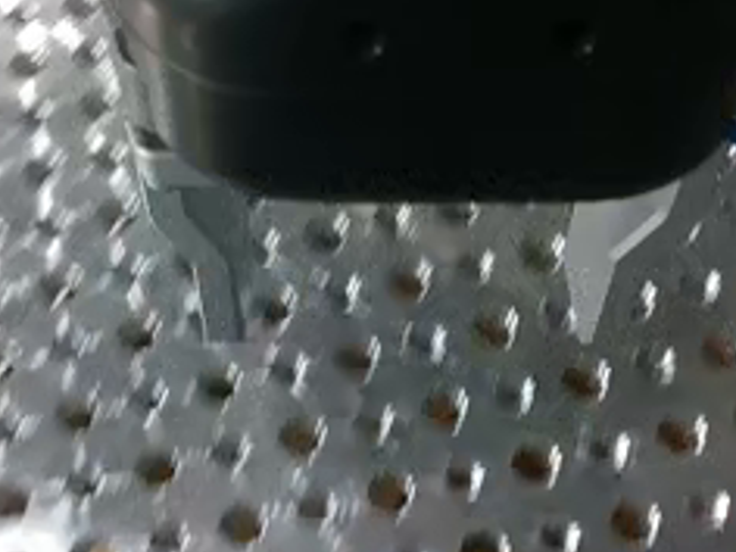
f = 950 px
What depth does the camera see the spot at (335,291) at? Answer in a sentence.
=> Measured from the camera, the spot at (335,291) is 194 millimetres away.
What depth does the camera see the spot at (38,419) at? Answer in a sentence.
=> Measured from the camera, the spot at (38,419) is 186 millimetres away.
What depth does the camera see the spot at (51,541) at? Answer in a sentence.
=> Measured from the camera, the spot at (51,541) is 177 millimetres away.
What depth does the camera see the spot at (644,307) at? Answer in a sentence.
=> Measured from the camera, the spot at (644,307) is 192 millimetres away.
